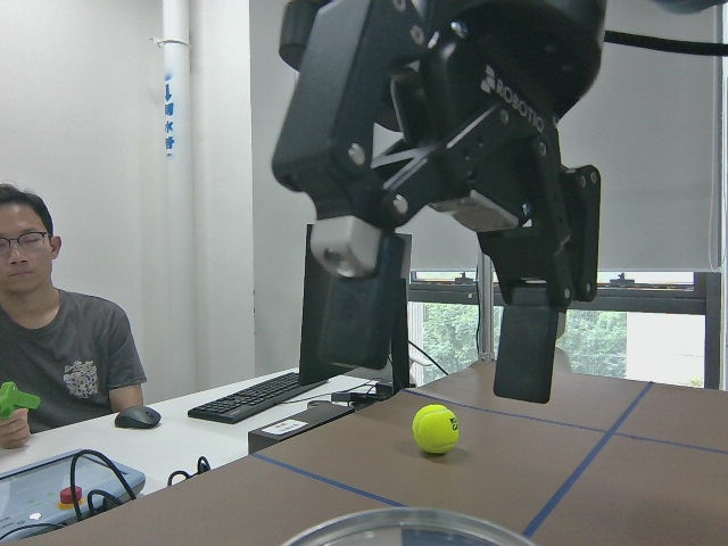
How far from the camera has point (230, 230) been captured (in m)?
2.454

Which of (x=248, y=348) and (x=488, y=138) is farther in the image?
(x=248, y=348)

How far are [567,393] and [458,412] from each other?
26.9 centimetres

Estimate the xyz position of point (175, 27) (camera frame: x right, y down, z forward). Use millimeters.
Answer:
(-874, -1149, 2447)

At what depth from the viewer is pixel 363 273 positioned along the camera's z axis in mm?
137

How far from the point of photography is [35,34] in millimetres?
2171

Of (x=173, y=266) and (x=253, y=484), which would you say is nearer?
(x=253, y=484)

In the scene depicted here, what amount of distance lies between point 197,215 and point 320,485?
2.125 m

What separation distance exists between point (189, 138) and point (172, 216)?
386 mm

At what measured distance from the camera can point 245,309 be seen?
2.433 metres

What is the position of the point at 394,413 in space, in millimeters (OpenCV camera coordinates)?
(54, 246, 939)

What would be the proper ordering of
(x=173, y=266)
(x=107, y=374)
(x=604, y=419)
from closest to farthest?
1. (x=604, y=419)
2. (x=107, y=374)
3. (x=173, y=266)

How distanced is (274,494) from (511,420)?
1.459 ft

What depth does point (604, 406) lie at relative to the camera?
3.193 ft

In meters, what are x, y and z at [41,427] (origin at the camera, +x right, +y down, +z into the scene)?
(-0.761, 0.359, 1.241)

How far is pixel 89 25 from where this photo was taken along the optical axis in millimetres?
2327

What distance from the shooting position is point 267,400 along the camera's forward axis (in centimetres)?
136.0

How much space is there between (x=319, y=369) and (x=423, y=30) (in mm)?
969

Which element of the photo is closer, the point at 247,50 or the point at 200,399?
the point at 200,399

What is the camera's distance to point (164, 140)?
2.600 m

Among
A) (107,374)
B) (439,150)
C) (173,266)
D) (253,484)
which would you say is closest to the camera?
(439,150)

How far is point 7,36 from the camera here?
2.098m

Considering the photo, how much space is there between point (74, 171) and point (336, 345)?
253.8 cm
